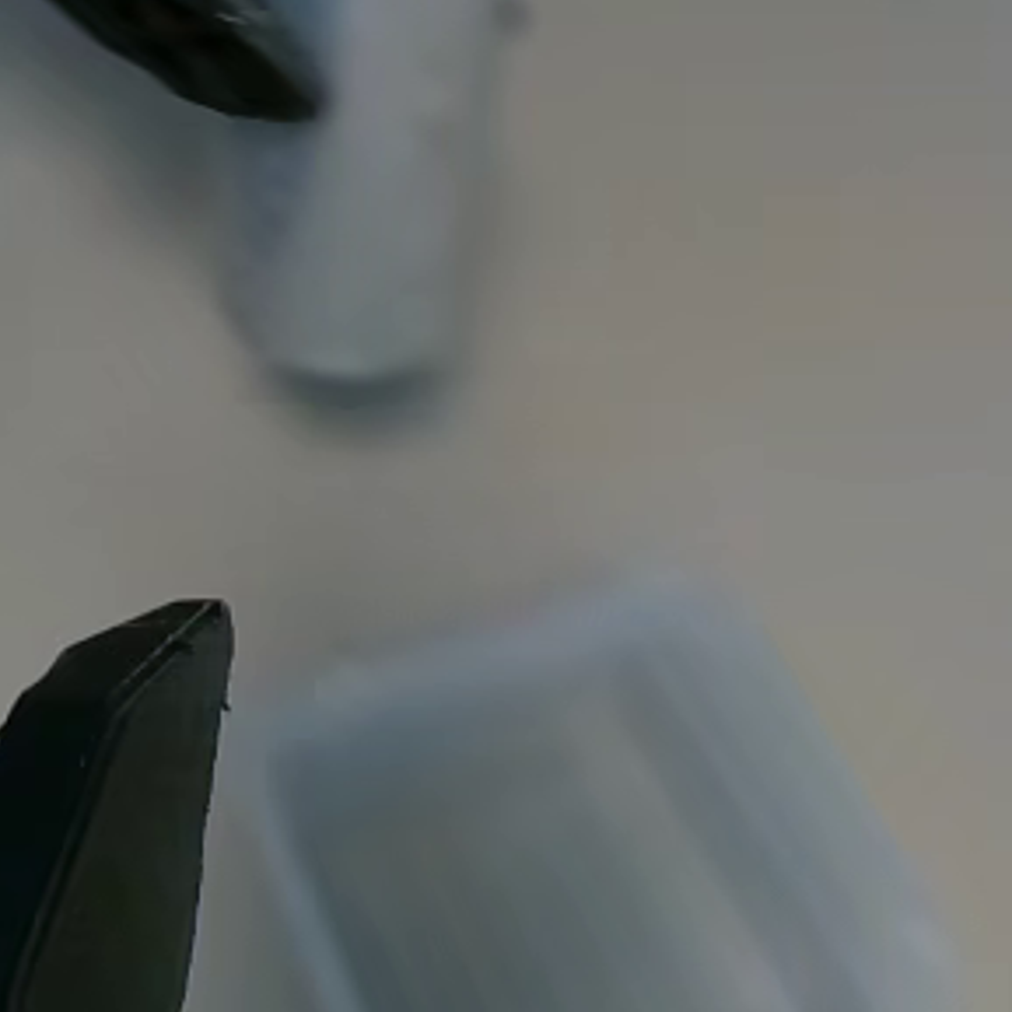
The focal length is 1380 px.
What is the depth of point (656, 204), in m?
0.450
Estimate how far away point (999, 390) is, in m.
0.405
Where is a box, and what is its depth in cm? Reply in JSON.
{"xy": [593, 870], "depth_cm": 28.8}
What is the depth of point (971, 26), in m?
0.555
